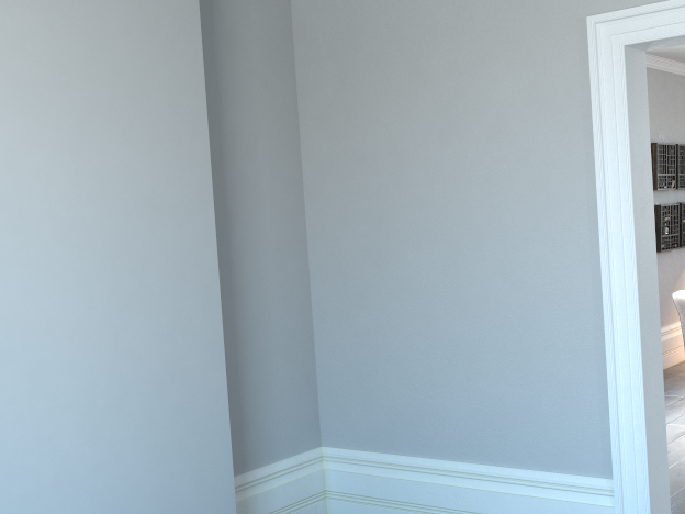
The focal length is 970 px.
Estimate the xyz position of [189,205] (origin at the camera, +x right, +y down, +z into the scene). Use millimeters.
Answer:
(-606, -202, 3834)

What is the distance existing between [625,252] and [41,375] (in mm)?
2245

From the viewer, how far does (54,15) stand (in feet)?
11.0

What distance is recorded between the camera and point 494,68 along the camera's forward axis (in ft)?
13.6

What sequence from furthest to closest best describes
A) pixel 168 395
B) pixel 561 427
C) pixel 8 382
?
pixel 561 427 > pixel 168 395 > pixel 8 382

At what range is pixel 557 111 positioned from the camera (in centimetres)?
400

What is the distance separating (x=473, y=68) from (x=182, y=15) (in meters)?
1.26

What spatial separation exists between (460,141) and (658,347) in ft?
3.93

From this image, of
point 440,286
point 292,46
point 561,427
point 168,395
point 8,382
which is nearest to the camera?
point 8,382

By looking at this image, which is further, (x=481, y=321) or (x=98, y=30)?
(x=481, y=321)

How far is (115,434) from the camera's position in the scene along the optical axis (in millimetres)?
3504

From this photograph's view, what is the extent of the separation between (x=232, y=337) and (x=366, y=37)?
1.52 m

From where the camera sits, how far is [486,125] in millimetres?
4195

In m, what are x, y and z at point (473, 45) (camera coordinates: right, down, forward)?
(0.56, -0.91, 4.21)

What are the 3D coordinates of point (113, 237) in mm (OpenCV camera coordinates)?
(-835, -70, 3529)

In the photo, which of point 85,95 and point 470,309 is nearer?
point 85,95

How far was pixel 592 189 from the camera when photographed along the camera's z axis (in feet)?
12.9

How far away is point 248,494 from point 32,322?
61.9 inches

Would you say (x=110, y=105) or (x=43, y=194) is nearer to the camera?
(x=43, y=194)

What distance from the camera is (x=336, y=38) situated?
4.65m

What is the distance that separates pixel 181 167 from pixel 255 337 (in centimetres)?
104

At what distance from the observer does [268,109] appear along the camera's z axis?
4.65 meters

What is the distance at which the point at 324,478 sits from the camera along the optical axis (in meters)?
4.82
